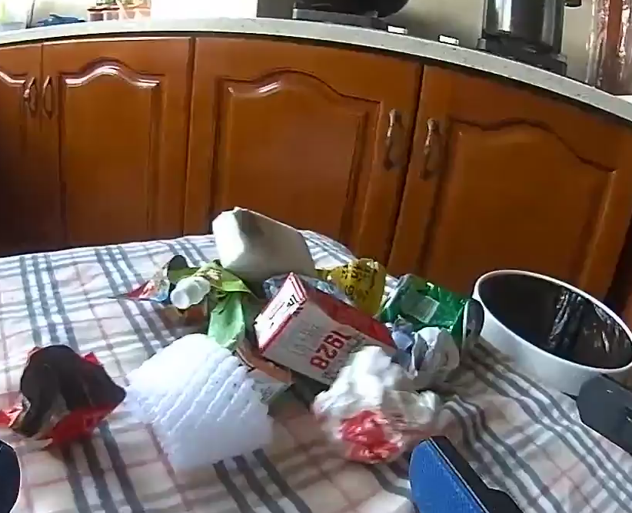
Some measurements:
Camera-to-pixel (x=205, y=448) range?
Estimated at 213 mm.
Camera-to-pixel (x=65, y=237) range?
Estimated at 1149 mm.
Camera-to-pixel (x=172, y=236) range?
Estimated at 1049 mm.
